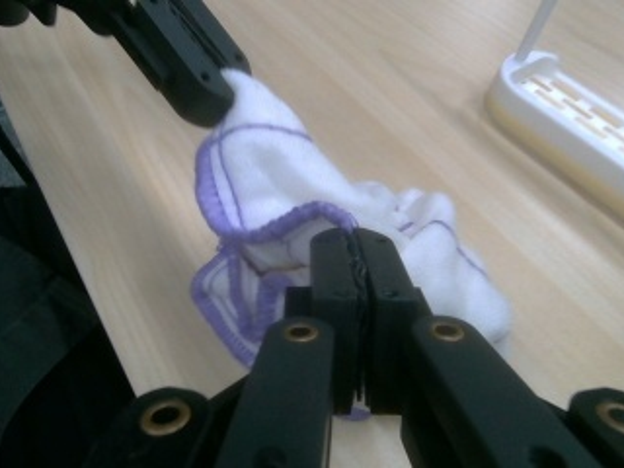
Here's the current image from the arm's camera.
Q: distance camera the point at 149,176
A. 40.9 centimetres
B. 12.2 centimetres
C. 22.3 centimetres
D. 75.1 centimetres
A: C
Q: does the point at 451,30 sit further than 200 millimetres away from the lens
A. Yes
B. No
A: A
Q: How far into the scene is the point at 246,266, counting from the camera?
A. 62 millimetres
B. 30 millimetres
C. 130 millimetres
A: C
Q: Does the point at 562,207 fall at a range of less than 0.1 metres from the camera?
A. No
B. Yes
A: A
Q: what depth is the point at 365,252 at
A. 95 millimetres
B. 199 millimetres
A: A
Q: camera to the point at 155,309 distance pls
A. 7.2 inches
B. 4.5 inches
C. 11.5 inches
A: A
